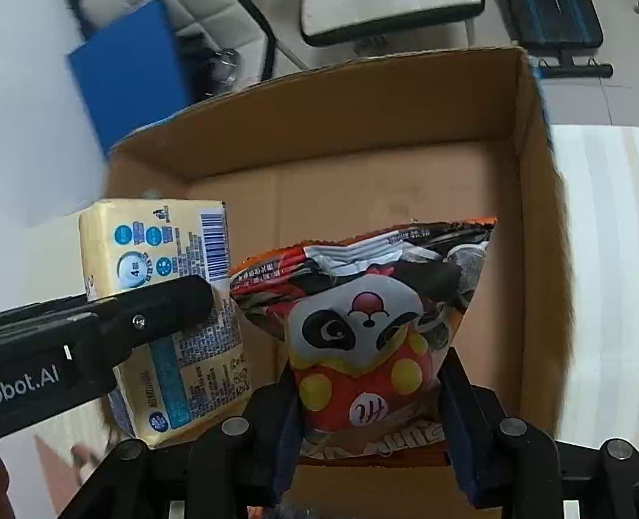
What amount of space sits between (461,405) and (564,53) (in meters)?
1.235

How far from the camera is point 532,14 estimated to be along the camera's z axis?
80.1cm

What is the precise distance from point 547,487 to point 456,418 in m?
0.032

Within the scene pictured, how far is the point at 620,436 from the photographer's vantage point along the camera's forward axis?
186mm

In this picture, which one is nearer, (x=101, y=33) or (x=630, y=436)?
(x=630, y=436)

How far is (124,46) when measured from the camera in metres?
0.703

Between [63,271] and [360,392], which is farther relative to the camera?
[63,271]

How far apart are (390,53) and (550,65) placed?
0.537 m

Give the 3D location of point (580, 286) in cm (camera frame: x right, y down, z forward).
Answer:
(19.2, 2.0, 22.2)

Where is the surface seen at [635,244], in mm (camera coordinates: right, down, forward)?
(238, -12, 202)

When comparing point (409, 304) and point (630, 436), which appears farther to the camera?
point (630, 436)

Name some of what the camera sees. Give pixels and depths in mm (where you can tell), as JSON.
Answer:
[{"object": "panda snack bag", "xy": [370, 311], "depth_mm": 89}, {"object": "tissue pack", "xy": [162, 275]}]

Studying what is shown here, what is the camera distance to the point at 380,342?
0.091 m

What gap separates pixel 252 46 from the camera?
0.808 meters

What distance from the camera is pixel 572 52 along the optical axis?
824mm

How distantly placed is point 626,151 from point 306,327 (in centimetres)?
29.5

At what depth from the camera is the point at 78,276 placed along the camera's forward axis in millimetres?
515

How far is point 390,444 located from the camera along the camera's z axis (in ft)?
0.341
